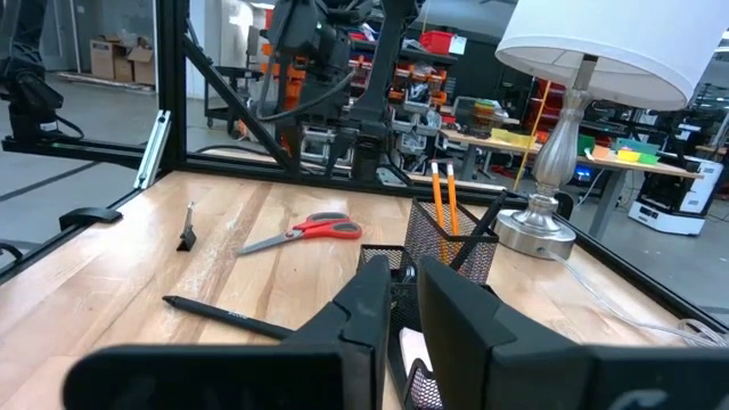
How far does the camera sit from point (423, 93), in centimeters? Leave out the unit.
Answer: 222.3
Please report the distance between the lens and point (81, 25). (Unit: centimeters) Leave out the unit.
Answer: 488.9
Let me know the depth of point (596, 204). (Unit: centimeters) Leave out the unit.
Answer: 374.2
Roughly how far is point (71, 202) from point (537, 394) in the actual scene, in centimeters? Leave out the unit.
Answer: 296.4
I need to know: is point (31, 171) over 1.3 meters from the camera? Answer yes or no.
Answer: yes
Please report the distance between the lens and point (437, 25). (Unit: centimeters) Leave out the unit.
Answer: 450.2
